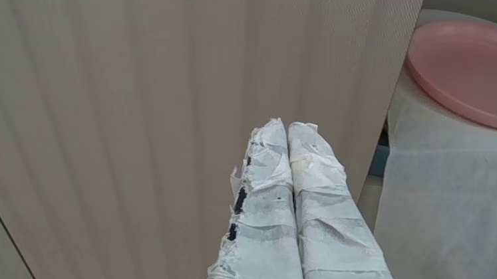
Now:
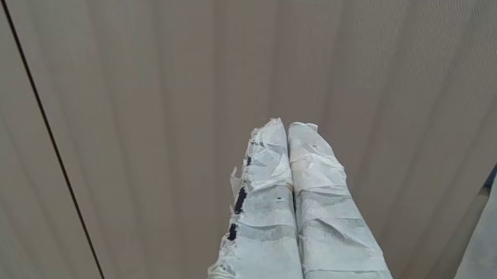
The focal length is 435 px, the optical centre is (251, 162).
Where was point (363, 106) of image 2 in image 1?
[227, 92]
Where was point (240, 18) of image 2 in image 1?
[88, 3]
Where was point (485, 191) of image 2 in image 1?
[375, 181]
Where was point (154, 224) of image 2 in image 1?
[57, 209]
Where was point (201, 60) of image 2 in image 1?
[62, 44]
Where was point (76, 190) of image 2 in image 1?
out of view
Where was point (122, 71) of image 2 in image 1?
out of view
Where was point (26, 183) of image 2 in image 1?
out of view
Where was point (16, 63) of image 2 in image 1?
out of view
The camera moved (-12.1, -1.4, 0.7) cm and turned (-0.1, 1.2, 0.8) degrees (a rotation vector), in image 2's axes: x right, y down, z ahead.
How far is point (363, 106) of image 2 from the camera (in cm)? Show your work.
In image 1: (227, 92)
Lens distortion: small
With the camera's turn undone = (227, 92) rotated by (0.1, -1.2, -0.8) degrees = (217, 92)
Parallax in x = 217 - 363 = -146 px
Pixels from centre = 217 - 251 = -34 px
Depth = (focal length · move right - pixels from centre · move ahead) / parallax = (435 · (-12.1) - (-34) · 0.7) / (-146) = (-5263.5 - (-23.8)) / (-146) = -5239.7 / (-146) = 35.9 cm
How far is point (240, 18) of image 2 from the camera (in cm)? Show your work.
In image 1: (88, 3)
Lens distortion: small
With the camera's turn undone = (88, 3) rotated by (0.1, -1.2, -0.8) degrees = (75, 3)
Parallax in x = 75 - 240 = -165 px
Pixels from centre = 75 - 251 = -176 px
Depth = (focal length · move right - pixels from centre · move ahead) / parallax = (435 · (-12.1) - (-176) · 0.7) / (-165) = (-5263.5 - (-123.2)) / (-165) = -5140.3 / (-165) = 31.2 cm
